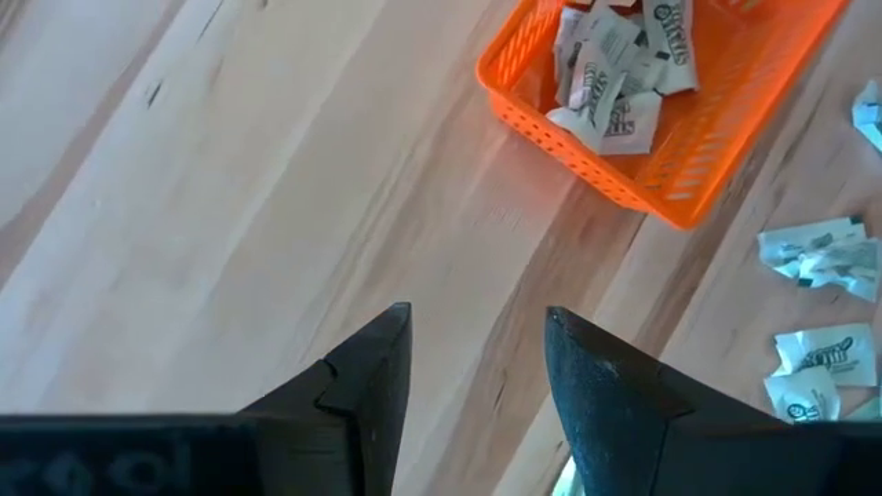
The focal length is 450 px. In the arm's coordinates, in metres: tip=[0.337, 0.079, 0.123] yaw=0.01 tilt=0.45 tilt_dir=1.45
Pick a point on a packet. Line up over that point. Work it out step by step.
Packet: at (806, 401)
Spot straight below the gripper: (450, 311)
Error right in the image ≈ 0.191 m
Error up in the image ≈ -0.050 m
Image right, in the arm's axes = (cos(yaw), sin(yaw)) = (cos(0.01), sin(0.01)) = (1.000, 0.010)
Image up, in the arm's axes = (-sin(yaw), cos(yaw)) = (-0.010, 1.000)
Move = error right × image right + error up × image up = 0.191 × (1.000, 0.010) + (-0.050) × (-0.010, 1.000) = (0.192, -0.048) m
New position = tip + move = (0.337, 0.079) + (0.192, -0.048) = (0.529, 0.031) m
Length of the move = √(0.192² + (-0.048)²) = 0.198 m
Lined up already (within 0.02 m)? 0.198 ≥ 0.02, so no
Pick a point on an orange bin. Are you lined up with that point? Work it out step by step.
Orange bin: at (758, 36)
Spot straight below the gripper: (450, 311)
Error right in the image ≈ 0.163 m
Error up in the image ≈ 0.144 m
Image right, in the arm's axes = (cos(yaw), sin(yaw)) = (cos(0.01), sin(0.01)) = (1.000, 0.010)
Image up, in the arm's axes = (-sin(yaw), cos(yaw)) = (-0.010, 1.000)
Move = error right × image right + error up × image up = 0.163 × (1.000, 0.010) + 0.144 × (-0.010, 1.000) = (0.162, 0.146) m
New position = tip + move = (0.337, 0.079) + (0.162, 0.146) = (0.499, 0.225) m
Length of the move = √(0.162² + 0.146²) = 0.218 m
Lined up (within 0.02 m)? 0.218 ≥ 0.02, so no
